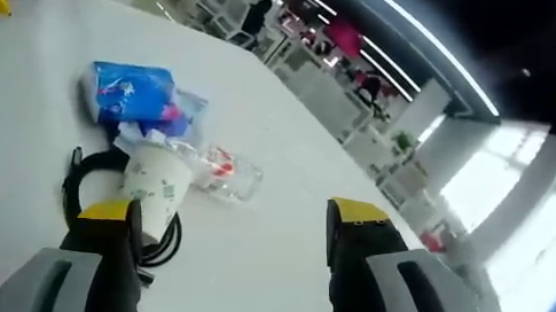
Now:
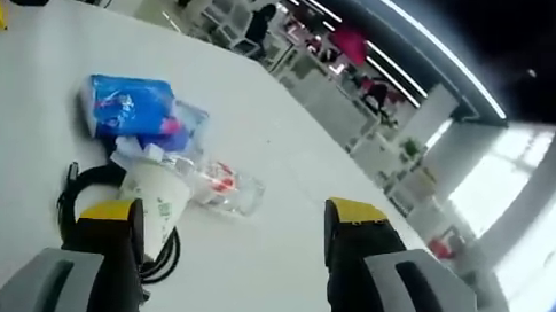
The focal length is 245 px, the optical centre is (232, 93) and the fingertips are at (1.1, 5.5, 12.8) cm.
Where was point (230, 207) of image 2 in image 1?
[229, 192]
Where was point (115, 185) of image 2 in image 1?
[118, 170]
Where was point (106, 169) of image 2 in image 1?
[108, 154]
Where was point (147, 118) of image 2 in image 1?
[148, 105]
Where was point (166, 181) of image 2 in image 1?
[170, 164]
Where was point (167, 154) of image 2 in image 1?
[168, 139]
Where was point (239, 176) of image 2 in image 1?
[237, 161]
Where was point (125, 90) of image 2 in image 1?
[127, 77]
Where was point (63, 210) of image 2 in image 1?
[68, 195]
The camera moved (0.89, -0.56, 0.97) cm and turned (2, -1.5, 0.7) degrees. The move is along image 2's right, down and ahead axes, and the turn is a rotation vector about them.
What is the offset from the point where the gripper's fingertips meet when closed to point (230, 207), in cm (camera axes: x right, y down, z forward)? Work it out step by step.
Same point in image 1: (229, 192)
Lens distortion: small
Corrected for the turn = (229, 192) rotated by (-2, 1.5, -0.7) degrees = (237, 202)
Shift in x = 237 - 230 = 7 px, too small to triangulate
Estimated depth ≈ 30.4 cm
Right of the camera ≈ -0.2 cm
Down from the camera ≈ 15.3 cm
From the fingertips = (right, down, depth) - fingertips = (-0.2, 15.3, 30.4) - (1.1, 5.5, 12.8) = (-1.3, 9.8, 17.6) cm
Is that point where the fingertips would close? no
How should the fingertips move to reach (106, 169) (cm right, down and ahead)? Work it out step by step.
Same point in image 1: (108, 154)
Lens distortion: too large to triangulate
Estimated depth ≈ 24.5 cm
Right of the camera ≈ -14.6 cm
Down from the camera ≈ 8.8 cm
From the fingertips = (right, down, depth) - fingertips = (-14.6, 8.8, 24.5) - (1.1, 5.5, 12.8) = (-15.7, 3.3, 11.7) cm
Is that point where the fingertips would close? no
